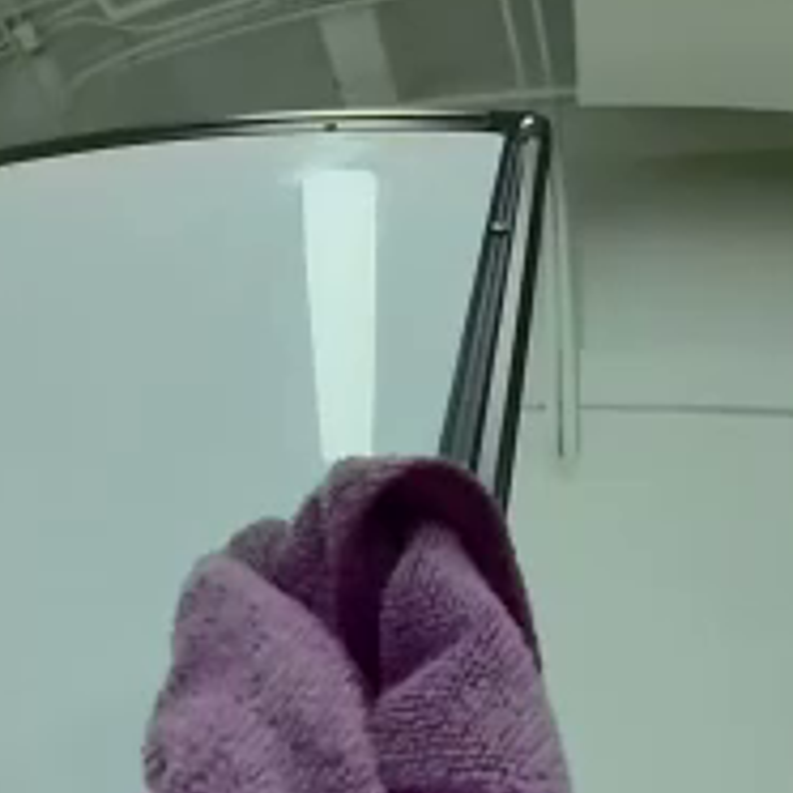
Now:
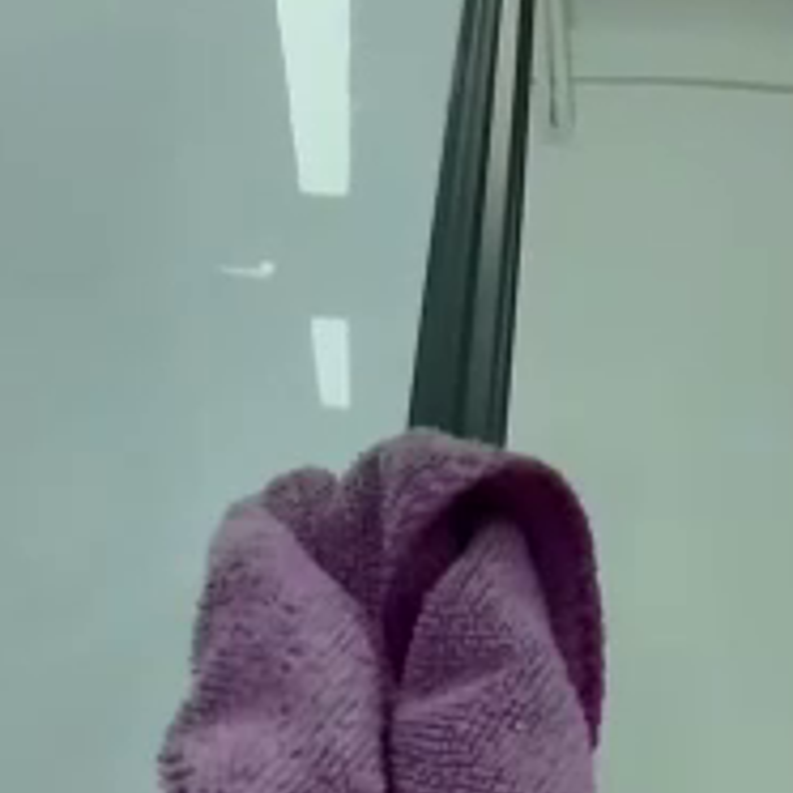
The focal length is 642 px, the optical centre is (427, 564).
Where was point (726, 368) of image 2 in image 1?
[735, 728]
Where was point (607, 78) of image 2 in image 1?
[614, 405]
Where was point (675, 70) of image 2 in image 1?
[685, 394]
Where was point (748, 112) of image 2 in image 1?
[757, 439]
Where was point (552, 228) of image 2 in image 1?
[556, 568]
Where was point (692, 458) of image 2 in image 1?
out of view
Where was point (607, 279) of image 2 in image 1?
[611, 627]
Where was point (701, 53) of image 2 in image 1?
[710, 374]
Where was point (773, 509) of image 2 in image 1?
out of view
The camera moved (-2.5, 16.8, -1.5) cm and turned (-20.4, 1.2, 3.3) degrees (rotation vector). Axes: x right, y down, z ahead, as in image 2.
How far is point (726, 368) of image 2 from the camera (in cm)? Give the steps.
Match in image 1: (735, 728)
Lens distortion: too large to triangulate
Depth ≈ 78.1 cm
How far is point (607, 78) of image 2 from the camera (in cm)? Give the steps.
Match in image 1: (614, 405)
Lens distortion: too large to triangulate
Depth ≈ 87.6 cm
